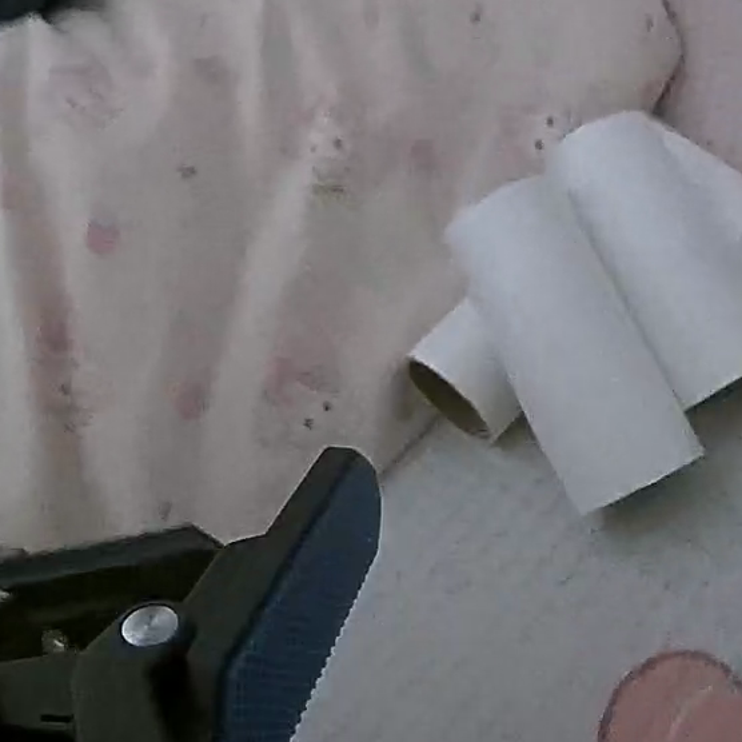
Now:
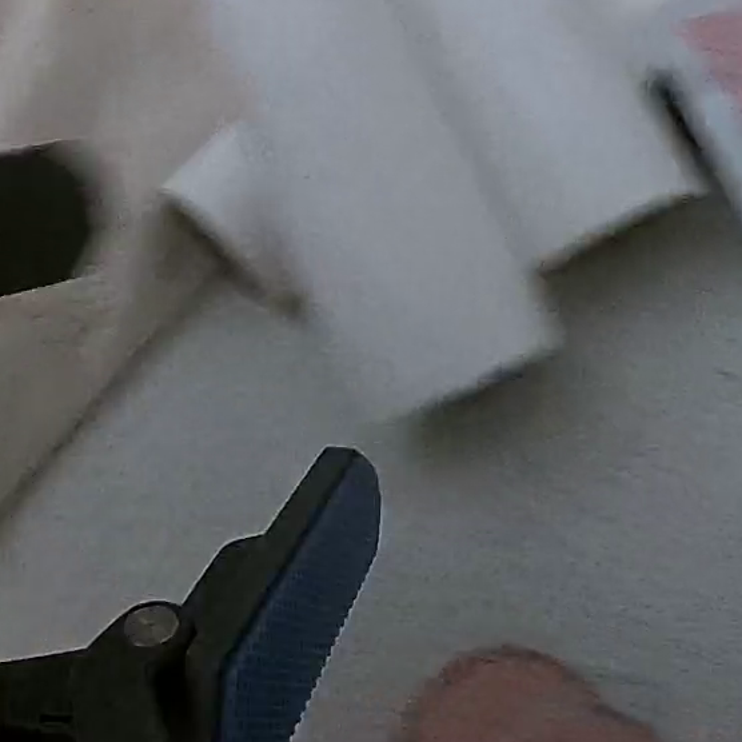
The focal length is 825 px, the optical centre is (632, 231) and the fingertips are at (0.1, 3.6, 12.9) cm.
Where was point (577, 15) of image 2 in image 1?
[706, 239]
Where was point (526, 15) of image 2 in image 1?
[673, 242]
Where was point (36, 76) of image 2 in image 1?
[294, 269]
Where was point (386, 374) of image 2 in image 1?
[589, 482]
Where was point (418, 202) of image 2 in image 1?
[614, 369]
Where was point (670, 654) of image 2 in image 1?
out of view
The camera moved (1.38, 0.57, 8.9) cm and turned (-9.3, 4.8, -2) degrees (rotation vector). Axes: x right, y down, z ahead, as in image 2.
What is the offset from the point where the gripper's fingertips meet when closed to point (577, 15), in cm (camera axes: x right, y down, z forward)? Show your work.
In image 1: (706, 239)
Lens distortion: small
With the camera's turn undone = (706, 239) rotated by (9.3, -4.8, 2) degrees = (639, 106)
Disparity in y = 106 - 15 = 91 px
Pixels from centre = 106 - 231 = -125 px
Depth = (focal length * move down - pixels from centre * move ahead) / disparity = (825 * 0.57 - (-125) * 8.9) / 91 = (470.25 - (-1112.5)) / 91 = 1582.75 / 91 = 17.4 cm
Right of the camera = (x - centre x) * depth / focal length = (577 - 632) * 17.4 / 825 = -1.2 cm
Down from the camera = (y - centre y) * depth / focal length = (15 - 231) * 17.4 / 825 = -4.6 cm
Offset = (right, down, depth) - fingertips = (-1.2, -4.6, 17.4) - (0.1, 3.6, 12.9) = (-1.3, -8.2, 4.5) cm
Would closing now pinch that exact spot? no
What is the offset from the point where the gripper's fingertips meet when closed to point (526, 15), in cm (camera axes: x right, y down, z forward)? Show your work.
In image 1: (673, 242)
Lens distortion: too large to triangulate
Depth by eye: about 16.8 cm
Right of the camera = (x - centre x) * depth / focal length = (526 - 632) * 16.8 / 825 = -2.2 cm
Down from the camera = (y - centre y) * depth / focal length = (15 - 231) * 16.8 / 825 = -4.4 cm
Offset = (right, down, depth) - fingertips = (-2.2, -4.4, 16.8) - (0.1, 3.6, 12.9) = (-2.3, -8.0, 3.9) cm
Would closing now pinch that exact spot? no
